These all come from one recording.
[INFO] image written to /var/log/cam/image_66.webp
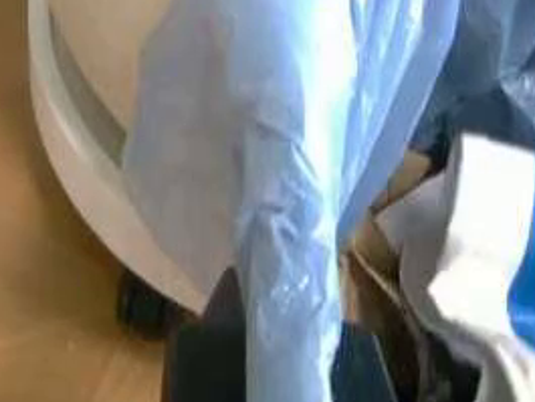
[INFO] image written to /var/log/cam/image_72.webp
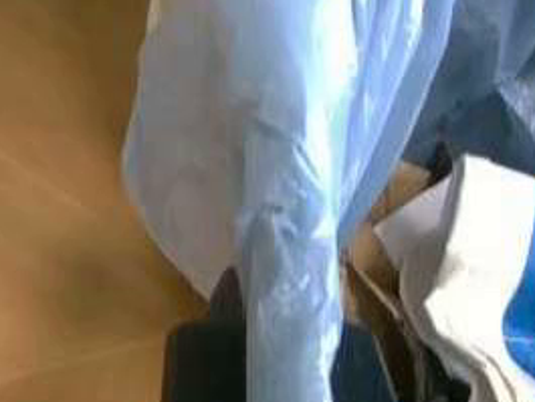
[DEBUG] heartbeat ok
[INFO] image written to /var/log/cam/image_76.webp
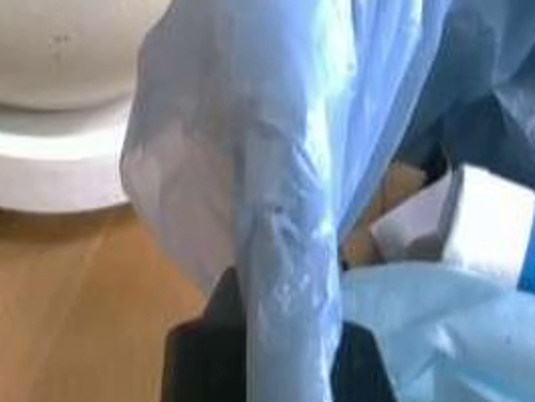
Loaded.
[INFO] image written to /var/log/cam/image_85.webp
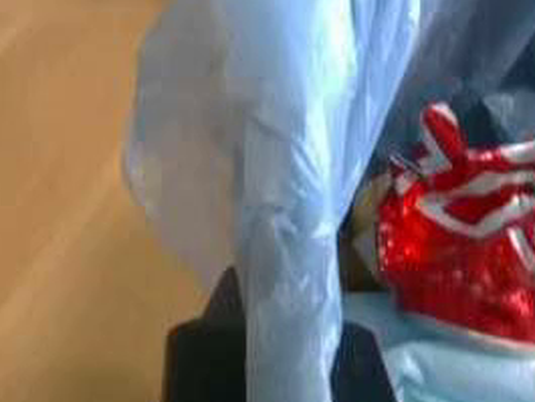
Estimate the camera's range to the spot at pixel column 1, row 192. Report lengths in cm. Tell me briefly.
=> 51.7 centimeters from the camera.
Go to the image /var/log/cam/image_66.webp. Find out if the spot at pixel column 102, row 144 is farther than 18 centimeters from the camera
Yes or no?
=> yes
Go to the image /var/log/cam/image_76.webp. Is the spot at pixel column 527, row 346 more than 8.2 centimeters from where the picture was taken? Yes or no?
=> yes
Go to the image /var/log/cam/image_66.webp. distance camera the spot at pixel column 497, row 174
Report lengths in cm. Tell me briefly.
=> I'd estimate 17.6 centimeters.
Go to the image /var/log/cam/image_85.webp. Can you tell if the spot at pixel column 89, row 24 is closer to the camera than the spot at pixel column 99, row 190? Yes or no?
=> no
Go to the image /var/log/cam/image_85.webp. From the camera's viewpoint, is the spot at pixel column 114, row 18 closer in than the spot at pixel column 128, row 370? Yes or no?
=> no
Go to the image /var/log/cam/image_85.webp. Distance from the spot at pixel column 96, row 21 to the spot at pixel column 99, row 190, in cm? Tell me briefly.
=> 14.9 centimeters or so.
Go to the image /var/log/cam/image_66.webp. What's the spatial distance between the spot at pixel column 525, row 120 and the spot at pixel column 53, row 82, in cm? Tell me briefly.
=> My estimate is 34.4 centimeters.
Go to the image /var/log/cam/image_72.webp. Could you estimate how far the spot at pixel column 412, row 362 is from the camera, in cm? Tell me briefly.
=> 19.5 centimeters.
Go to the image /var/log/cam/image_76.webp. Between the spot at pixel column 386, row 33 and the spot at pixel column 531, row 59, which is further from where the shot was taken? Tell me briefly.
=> The spot at pixel column 531, row 59 is further.
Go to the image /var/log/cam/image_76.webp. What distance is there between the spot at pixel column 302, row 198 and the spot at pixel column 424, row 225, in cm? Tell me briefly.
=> Approximately 9.6 centimeters.
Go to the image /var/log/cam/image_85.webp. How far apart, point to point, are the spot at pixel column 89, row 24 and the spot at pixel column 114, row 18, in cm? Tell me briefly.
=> Close to 2.3 centimeters.
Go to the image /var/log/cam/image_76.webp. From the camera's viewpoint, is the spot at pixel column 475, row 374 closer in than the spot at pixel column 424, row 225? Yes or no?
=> yes
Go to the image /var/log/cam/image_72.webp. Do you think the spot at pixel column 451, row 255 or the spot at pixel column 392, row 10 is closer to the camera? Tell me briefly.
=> The spot at pixel column 392, row 10 is nearer the lens.
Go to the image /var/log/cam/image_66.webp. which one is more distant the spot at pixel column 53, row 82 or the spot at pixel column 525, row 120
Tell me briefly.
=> The spot at pixel column 53, row 82 is the more distant one.
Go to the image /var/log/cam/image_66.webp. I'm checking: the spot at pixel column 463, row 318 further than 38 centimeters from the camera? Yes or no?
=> no
